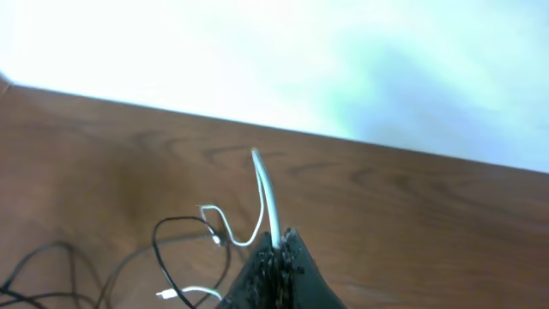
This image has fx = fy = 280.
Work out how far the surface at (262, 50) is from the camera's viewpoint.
around 19.1 inches
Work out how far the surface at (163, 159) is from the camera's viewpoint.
around 26.0 inches
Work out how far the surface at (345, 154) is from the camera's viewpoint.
around 24.4 inches
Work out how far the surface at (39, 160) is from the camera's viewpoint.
around 27.2 inches
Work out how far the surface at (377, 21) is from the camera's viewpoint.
around 15.3 inches
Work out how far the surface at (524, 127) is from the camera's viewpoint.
around 18.7 inches
